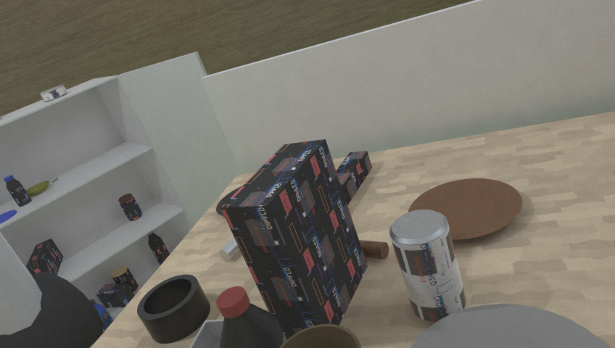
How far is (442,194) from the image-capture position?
76.9cm

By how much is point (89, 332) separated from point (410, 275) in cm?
36.7

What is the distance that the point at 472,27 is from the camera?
2.920 feet

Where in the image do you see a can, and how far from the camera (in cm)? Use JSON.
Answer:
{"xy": [428, 264], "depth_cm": 50.4}

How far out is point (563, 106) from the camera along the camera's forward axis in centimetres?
91.2

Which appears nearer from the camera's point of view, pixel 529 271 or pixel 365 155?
pixel 529 271

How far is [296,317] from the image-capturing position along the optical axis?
55.7 cm

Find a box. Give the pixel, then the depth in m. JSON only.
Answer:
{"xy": [298, 237], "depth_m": 0.525}

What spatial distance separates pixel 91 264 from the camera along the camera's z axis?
1.720 m

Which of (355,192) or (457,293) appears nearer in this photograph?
(457,293)

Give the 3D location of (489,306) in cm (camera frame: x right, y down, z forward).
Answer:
(20.6, 15.0, 52.2)

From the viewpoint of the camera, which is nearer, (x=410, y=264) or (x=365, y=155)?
(x=410, y=264)

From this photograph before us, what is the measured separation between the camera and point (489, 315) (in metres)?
0.514

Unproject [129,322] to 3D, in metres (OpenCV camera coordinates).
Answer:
(-0.290, 0.242, 0.752)

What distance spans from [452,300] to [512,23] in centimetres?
58.7

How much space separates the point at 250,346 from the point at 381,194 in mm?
478

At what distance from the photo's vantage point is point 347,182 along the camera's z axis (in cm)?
86.6

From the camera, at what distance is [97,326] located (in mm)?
526

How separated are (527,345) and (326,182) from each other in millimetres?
286

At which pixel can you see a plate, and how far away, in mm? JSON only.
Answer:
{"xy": [472, 205], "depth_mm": 726}
